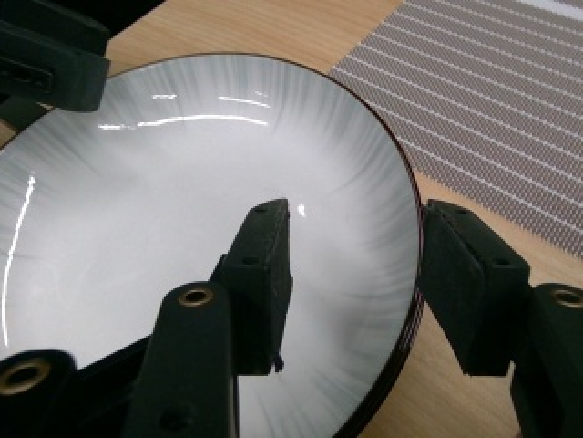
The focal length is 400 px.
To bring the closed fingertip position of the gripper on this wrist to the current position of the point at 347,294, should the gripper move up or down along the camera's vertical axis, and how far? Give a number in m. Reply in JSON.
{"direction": "down", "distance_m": 0.021}

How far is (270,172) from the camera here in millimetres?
187

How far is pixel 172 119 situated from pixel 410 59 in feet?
0.47

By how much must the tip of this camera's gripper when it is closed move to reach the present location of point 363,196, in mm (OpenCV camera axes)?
(12, -18, 48)

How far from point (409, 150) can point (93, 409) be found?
0.17 meters

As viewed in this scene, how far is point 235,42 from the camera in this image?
0.875 feet

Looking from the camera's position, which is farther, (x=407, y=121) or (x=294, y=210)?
(x=407, y=121)

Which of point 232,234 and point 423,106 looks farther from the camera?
point 423,106

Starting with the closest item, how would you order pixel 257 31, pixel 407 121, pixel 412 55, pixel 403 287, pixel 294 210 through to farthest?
pixel 403 287 → pixel 294 210 → pixel 407 121 → pixel 412 55 → pixel 257 31

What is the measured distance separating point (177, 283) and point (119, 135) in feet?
0.25

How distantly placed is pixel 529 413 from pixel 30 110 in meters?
0.30

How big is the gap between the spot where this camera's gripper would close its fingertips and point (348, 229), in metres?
0.05

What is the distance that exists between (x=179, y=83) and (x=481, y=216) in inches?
6.07

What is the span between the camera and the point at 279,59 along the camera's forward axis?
17.5 centimetres

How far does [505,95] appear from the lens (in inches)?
8.11

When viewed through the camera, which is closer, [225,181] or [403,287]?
[403,287]

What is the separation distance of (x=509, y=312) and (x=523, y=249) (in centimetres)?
10.8

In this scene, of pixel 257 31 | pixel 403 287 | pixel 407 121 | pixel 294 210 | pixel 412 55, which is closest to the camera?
pixel 403 287

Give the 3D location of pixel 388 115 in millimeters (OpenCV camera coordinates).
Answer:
(53, -56, 212)

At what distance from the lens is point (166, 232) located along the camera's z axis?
18.5 cm

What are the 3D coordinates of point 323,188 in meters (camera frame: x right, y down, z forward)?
(0.015, -0.013, 0.176)

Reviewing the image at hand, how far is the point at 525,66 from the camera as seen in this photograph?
214mm

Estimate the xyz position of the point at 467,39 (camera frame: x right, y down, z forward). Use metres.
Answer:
(0.107, -0.109, 0.232)

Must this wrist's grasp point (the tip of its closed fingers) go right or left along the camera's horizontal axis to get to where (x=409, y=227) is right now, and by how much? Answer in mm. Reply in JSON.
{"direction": "right", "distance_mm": 21}

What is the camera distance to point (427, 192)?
0.18 m

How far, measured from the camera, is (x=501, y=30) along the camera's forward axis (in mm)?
232

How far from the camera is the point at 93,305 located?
0.17 m
